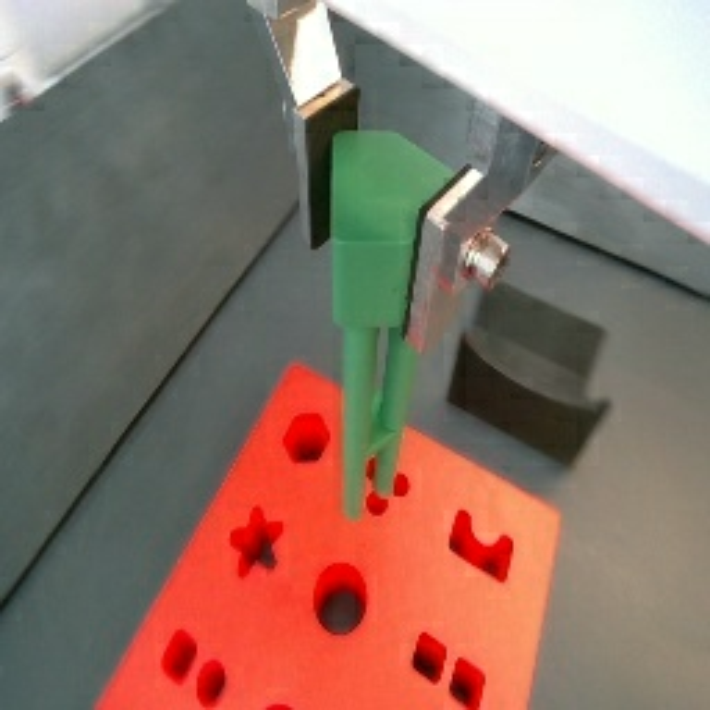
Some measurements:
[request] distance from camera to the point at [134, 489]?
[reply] 377 mm
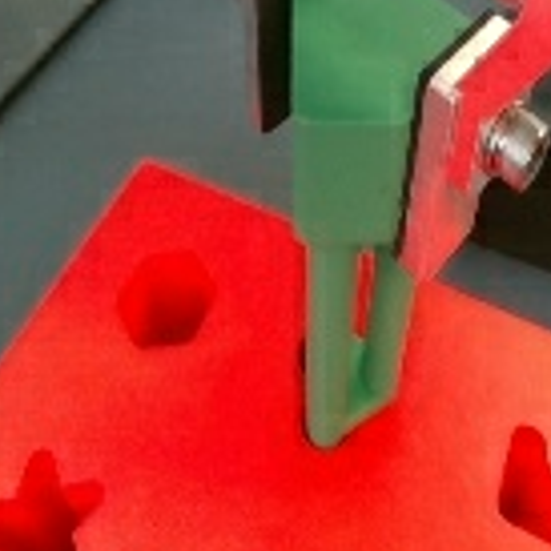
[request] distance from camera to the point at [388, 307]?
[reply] 159 mm
